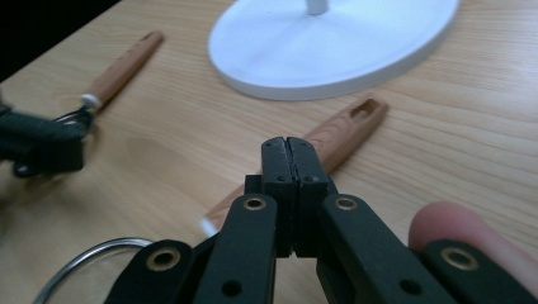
Is the wooden handle at (109, 84) more than 8 millimeters in width?
Options: No | Yes
=> Yes
